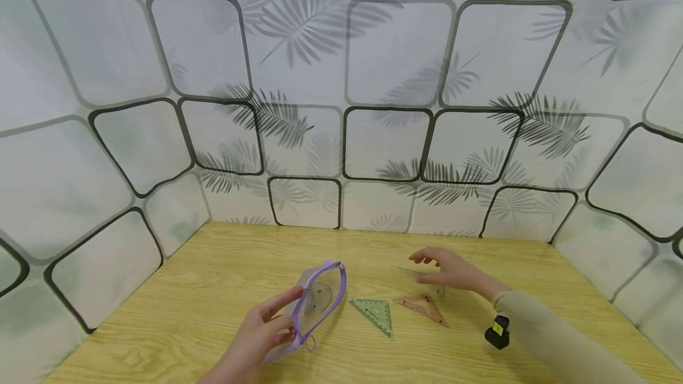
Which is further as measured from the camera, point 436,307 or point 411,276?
point 411,276

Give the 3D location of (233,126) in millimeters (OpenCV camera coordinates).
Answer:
(-244, -166, 586)

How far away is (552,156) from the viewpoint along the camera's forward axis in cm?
57.8

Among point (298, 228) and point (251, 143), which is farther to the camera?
point (298, 228)

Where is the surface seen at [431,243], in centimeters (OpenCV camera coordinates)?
(25.3, 16.0, 71.3)

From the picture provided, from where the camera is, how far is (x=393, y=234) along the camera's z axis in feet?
2.41

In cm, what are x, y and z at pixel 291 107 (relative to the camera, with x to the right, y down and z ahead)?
(-10.7, -20.3, 55.5)

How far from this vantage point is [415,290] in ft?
1.81

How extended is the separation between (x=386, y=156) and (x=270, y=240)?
392 millimetres

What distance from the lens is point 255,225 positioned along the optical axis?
764 mm

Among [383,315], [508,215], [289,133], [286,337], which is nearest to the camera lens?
[286,337]

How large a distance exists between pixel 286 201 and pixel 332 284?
0.27m

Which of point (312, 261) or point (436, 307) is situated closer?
point (436, 307)

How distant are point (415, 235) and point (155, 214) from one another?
0.65 metres

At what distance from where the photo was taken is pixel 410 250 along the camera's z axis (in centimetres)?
67.1

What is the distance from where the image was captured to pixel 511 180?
62.7 centimetres

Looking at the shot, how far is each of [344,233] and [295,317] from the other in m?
0.35

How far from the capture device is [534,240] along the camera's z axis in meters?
0.71

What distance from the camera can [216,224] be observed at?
29.55 inches

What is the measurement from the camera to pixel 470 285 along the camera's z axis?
456 millimetres

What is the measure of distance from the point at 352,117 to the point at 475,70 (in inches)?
10.16

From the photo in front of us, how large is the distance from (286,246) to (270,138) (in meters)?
0.31

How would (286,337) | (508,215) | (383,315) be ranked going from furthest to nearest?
1. (508,215)
2. (383,315)
3. (286,337)
